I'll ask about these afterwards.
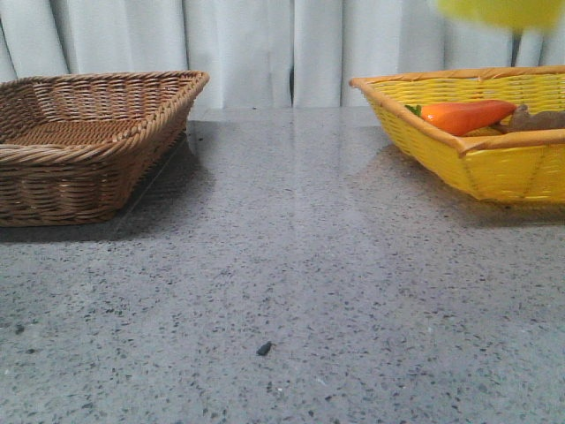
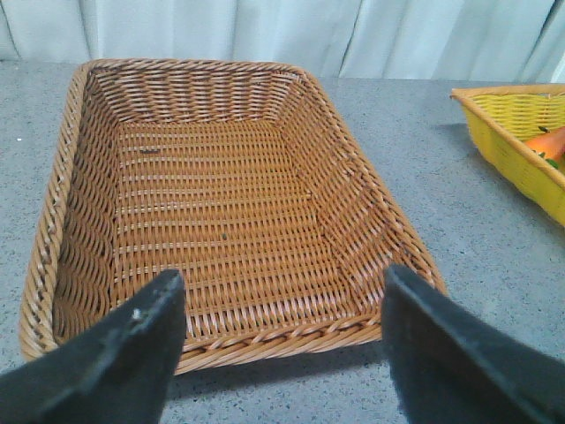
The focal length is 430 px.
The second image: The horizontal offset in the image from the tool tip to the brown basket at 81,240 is 130 mm left.
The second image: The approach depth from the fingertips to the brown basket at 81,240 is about 163 mm.
